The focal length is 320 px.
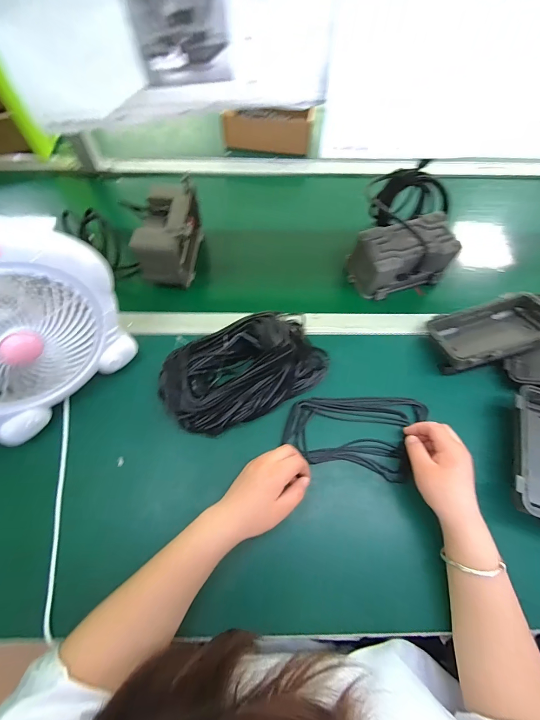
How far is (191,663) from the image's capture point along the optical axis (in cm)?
25.0

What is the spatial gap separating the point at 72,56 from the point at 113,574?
20.02 inches

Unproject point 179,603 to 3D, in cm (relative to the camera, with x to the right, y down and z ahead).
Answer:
(-9.4, 25.4, 33.2)

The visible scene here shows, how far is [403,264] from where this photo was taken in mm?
538

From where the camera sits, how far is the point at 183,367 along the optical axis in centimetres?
45.6

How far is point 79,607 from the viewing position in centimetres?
35.9

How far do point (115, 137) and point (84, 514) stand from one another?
2.764ft

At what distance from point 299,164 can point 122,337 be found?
615 millimetres

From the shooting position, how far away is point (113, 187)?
775 millimetres

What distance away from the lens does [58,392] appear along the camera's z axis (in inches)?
17.49

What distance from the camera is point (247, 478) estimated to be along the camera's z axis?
371 mm

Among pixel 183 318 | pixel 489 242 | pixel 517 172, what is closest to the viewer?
pixel 183 318

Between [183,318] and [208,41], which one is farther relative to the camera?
[183,318]

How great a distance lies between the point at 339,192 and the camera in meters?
0.836

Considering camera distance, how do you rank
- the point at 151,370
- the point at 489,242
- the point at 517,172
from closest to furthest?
the point at 151,370
the point at 517,172
the point at 489,242

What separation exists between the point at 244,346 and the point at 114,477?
25.5 cm

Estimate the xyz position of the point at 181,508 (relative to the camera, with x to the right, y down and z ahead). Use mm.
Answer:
(-116, 195, 417)

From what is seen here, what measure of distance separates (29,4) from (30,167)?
0.696 meters

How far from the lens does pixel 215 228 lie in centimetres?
85.1

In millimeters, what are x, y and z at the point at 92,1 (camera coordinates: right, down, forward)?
(-122, -247, 221)

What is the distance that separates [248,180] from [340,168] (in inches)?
9.17

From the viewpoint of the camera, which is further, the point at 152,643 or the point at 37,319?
the point at 37,319

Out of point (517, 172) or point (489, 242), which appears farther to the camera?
point (489, 242)
